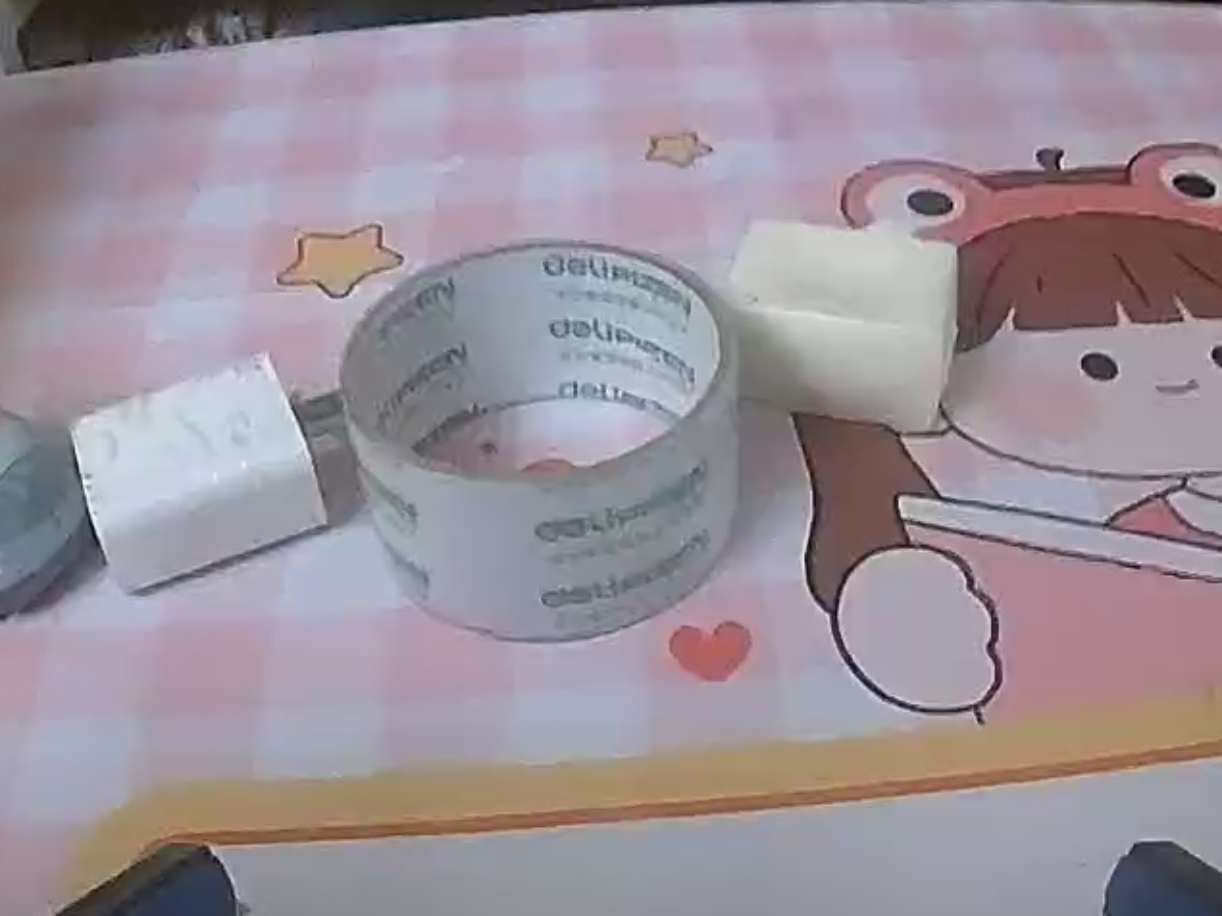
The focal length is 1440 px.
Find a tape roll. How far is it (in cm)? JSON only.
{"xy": [597, 545], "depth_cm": 28.2}
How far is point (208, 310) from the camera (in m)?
0.386
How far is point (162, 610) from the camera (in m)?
0.307
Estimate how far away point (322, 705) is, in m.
0.288
